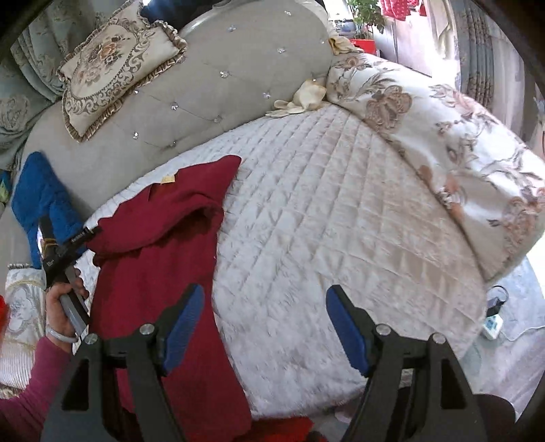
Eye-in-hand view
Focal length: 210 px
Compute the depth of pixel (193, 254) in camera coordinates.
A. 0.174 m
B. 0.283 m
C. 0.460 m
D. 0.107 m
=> B. 0.283 m
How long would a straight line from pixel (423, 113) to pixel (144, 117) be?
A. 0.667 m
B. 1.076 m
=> A. 0.667 m
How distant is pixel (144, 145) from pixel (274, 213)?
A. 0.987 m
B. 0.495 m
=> B. 0.495 m
